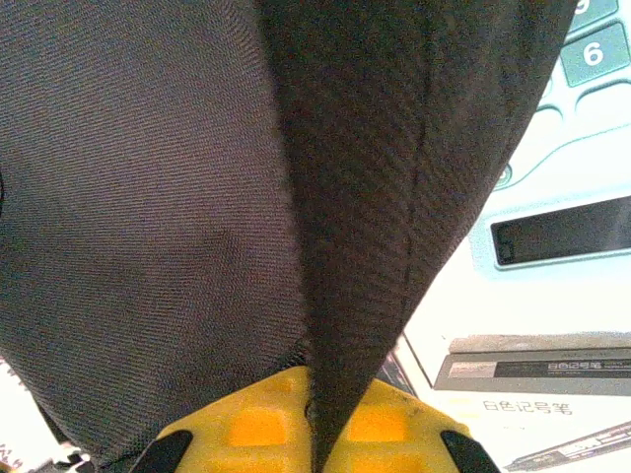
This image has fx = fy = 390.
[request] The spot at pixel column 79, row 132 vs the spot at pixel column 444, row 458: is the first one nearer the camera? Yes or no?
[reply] no
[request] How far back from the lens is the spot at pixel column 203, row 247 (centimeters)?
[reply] That's 15.5cm.
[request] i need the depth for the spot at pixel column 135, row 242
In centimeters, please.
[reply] The camera is 15.8cm from the spot at pixel column 135, row 242.
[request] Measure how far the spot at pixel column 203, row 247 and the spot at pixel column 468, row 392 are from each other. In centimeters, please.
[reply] They're about 17.4cm apart.
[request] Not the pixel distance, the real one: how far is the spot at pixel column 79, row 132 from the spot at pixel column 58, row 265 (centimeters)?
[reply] Best guess: 5.6cm.
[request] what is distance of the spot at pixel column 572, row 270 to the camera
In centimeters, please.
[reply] Estimated at 15.7cm.
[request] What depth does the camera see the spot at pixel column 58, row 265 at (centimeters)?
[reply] I'd estimate 16.1cm.
